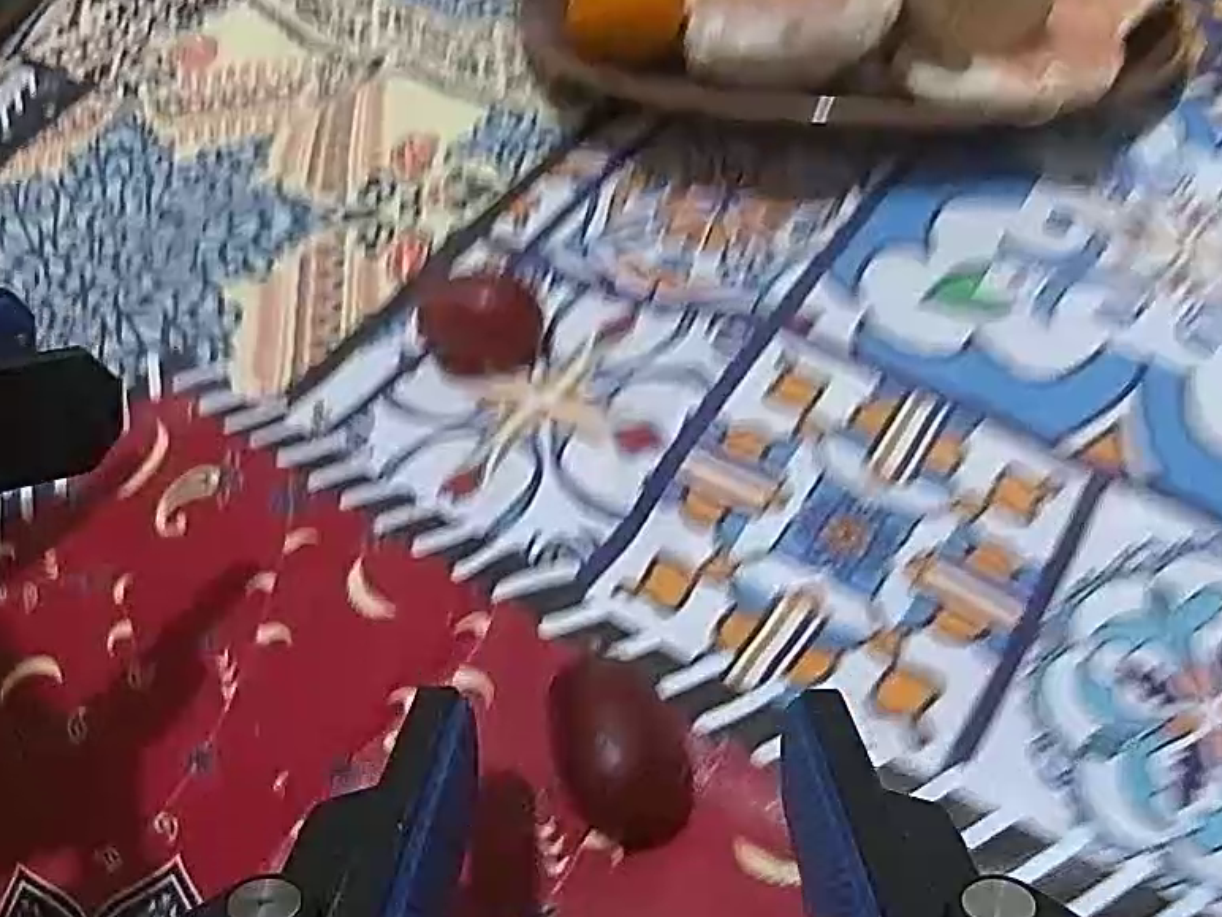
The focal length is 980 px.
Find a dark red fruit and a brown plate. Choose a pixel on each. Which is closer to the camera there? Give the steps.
Dark red fruit: at (618, 737), depth ~ 12.8 cm
Brown plate: at (1154, 57), depth ~ 19.9 cm
Compare the depths: 12.8 < 19.9
Answer: dark red fruit
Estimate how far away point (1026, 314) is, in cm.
17.6
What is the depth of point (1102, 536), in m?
0.15
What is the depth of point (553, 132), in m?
0.24
